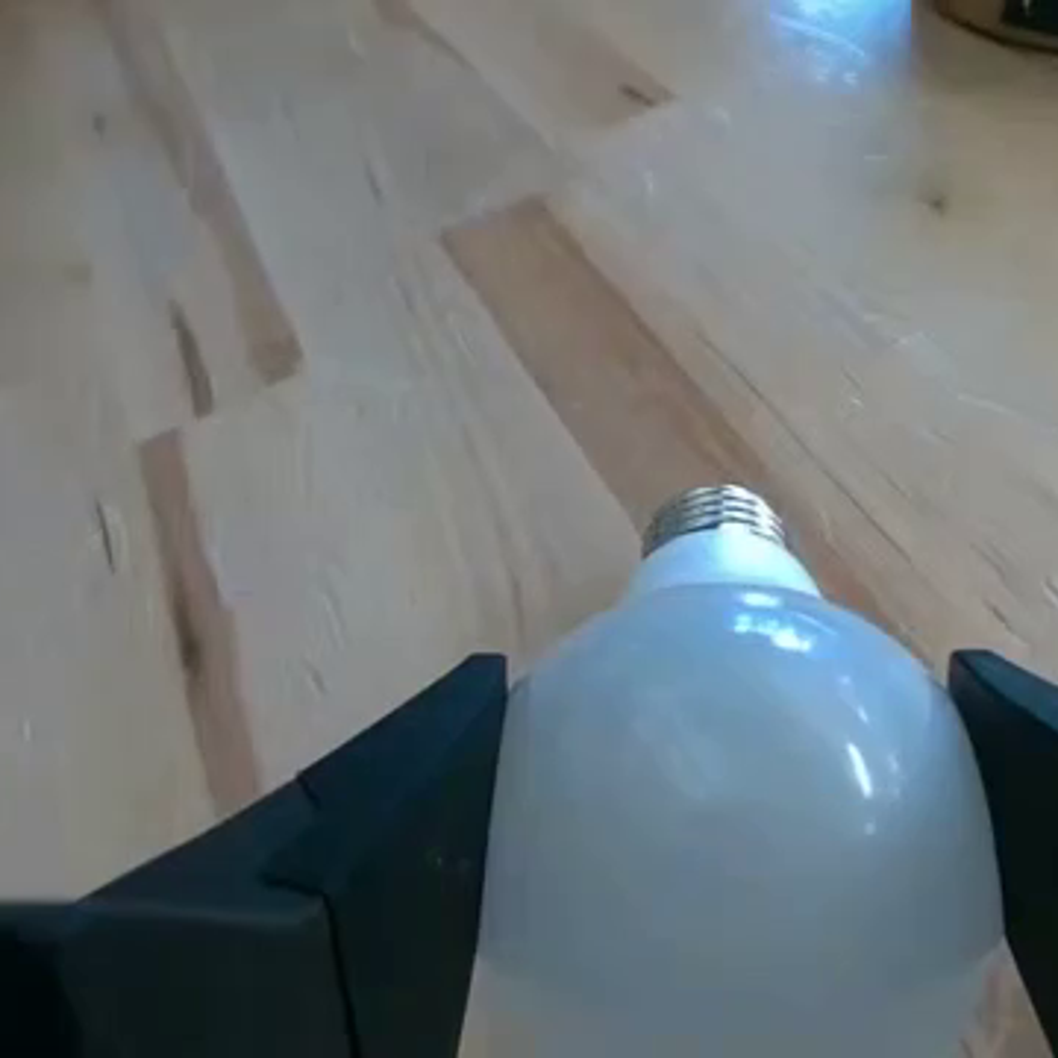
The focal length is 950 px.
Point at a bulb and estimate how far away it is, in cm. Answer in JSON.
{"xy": [742, 891], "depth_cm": 8.3}
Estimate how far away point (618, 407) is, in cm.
20.4
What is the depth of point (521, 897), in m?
0.088
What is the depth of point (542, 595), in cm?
17.6
